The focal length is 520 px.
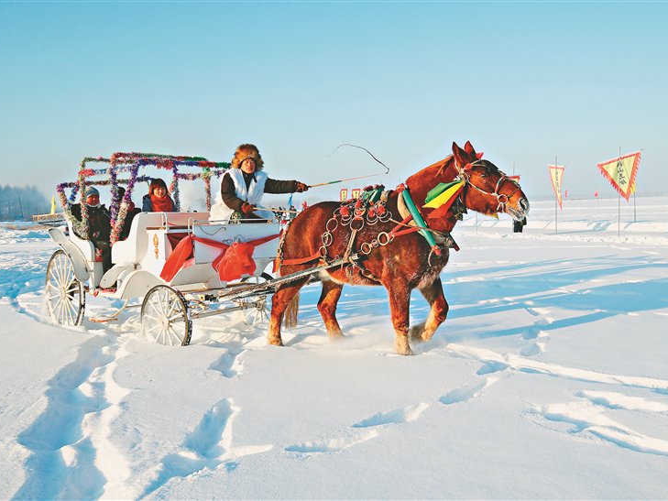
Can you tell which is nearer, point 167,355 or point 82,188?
point 167,355

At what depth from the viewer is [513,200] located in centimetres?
476

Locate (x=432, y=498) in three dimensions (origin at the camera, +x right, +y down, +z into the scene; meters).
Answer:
(0.46, 1.15, 2.43)

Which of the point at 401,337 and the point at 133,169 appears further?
the point at 133,169

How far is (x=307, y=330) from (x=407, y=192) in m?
2.36

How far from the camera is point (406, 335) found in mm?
5100

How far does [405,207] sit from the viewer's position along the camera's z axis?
5205mm

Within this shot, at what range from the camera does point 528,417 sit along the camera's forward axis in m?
3.35

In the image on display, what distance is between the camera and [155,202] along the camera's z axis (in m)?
7.45

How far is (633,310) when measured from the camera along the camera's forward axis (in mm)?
7069

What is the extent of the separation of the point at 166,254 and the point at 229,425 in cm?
306

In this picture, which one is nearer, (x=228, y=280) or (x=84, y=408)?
(x=84, y=408)

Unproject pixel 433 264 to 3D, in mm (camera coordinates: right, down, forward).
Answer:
(973, 134, 5094)

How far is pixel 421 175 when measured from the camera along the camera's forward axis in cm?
528

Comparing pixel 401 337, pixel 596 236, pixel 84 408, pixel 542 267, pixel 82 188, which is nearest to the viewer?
pixel 84 408

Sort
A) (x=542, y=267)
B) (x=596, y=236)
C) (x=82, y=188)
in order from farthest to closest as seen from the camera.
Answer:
(x=596, y=236)
(x=542, y=267)
(x=82, y=188)

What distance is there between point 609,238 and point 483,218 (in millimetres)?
23826

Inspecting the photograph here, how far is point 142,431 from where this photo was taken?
10.9ft

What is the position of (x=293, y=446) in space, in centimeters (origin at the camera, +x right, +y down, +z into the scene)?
(-24, 115, 307)

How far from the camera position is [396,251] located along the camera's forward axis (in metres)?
5.12

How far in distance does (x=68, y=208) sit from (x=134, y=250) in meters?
1.76

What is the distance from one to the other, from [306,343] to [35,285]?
28.0 feet

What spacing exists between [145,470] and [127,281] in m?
3.91
